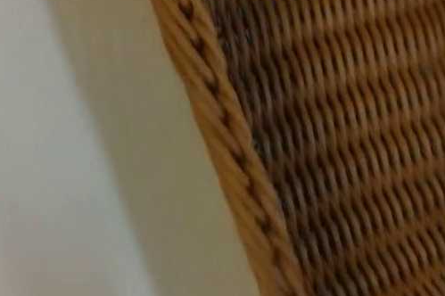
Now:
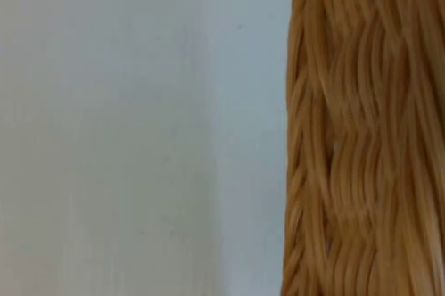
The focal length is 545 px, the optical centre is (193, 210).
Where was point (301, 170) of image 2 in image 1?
moved
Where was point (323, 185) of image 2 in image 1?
moved
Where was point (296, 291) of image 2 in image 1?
moved
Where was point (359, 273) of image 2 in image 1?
moved
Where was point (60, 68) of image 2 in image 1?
out of view
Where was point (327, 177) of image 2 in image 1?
moved
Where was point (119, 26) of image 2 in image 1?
out of view
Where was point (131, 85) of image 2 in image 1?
out of view
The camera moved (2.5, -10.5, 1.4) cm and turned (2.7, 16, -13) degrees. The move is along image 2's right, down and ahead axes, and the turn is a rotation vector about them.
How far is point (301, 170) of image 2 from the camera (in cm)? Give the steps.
Same point in image 1: it moved, so can't triangulate
Depth ≈ 12.6 cm
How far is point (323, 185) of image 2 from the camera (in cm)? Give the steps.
Same point in image 1: it moved, so can't triangulate
Depth ≈ 12.0 cm
